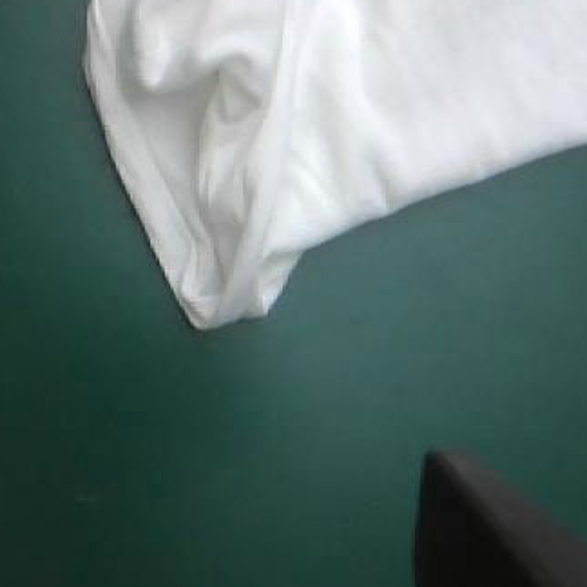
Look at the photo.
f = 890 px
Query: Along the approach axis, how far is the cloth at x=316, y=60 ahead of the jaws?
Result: 17.9 centimetres.
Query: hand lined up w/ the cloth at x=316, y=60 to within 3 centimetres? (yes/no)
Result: No.
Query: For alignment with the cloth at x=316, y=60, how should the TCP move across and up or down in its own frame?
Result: Right 3.6 centimetres, up 3.8 centimetres.
